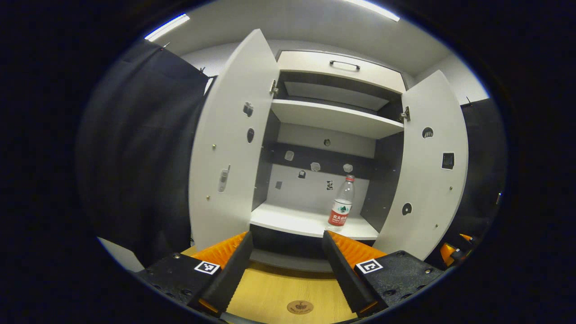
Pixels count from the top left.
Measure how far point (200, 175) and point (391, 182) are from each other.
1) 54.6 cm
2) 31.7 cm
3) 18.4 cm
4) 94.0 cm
1
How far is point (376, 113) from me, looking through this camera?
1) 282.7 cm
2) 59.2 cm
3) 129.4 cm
2
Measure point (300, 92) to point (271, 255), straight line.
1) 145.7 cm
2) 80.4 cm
2
